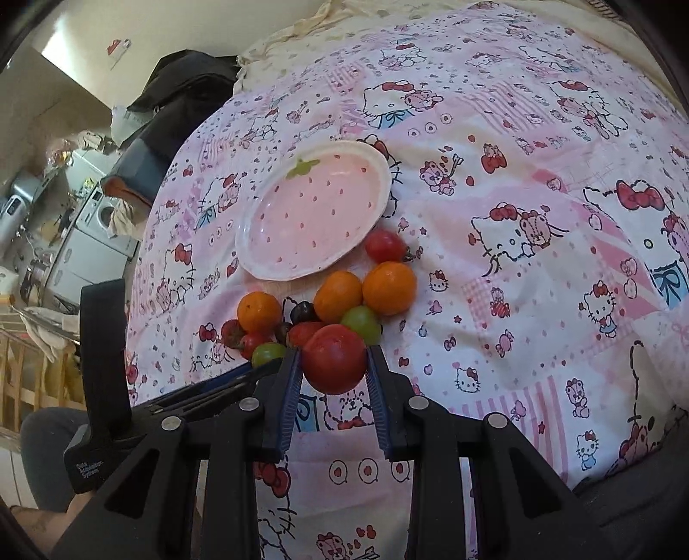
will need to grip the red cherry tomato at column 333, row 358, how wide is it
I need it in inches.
approx. 1.2 inches
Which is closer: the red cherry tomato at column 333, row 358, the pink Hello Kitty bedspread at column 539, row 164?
the red cherry tomato
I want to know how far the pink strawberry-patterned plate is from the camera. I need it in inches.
approx. 12.1 inches
